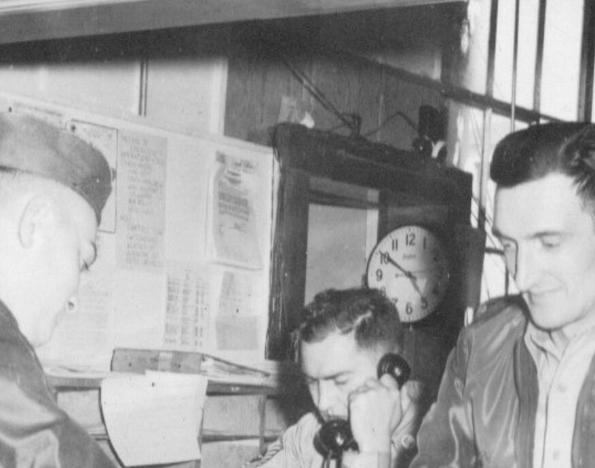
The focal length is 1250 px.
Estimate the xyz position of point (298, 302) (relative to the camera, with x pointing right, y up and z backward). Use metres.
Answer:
(0.00, -0.28, -5.13)

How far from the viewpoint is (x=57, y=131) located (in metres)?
1.68

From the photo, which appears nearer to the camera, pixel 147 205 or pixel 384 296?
pixel 384 296

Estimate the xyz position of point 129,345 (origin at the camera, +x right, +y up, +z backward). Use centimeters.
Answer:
(-56, -37, -417)

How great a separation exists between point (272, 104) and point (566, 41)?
9.29 ft

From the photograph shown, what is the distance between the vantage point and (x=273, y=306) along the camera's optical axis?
504 centimetres

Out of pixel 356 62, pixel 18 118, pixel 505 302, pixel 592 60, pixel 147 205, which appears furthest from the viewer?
pixel 592 60

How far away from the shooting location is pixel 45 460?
55.6 inches

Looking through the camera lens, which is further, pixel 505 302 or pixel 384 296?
pixel 384 296

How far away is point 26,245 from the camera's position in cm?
164

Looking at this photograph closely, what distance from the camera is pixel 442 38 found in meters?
6.73

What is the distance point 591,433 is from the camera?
241cm

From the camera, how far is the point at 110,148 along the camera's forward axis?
164 inches

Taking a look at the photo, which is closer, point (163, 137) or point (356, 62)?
point (163, 137)

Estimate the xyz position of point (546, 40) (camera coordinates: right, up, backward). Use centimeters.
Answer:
(142, 110, -743)

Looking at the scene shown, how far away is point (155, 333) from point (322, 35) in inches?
81.3

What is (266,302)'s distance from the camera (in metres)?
5.03

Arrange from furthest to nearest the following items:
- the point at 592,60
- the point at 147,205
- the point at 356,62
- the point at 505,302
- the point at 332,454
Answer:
the point at 592,60 → the point at 356,62 → the point at 147,205 → the point at 332,454 → the point at 505,302

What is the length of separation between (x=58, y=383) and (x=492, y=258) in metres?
3.54

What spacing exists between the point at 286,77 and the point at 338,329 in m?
2.16

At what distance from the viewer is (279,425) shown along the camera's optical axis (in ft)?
16.6

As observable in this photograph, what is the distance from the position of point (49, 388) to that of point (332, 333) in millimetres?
2145

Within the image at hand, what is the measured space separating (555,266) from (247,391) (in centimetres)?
251
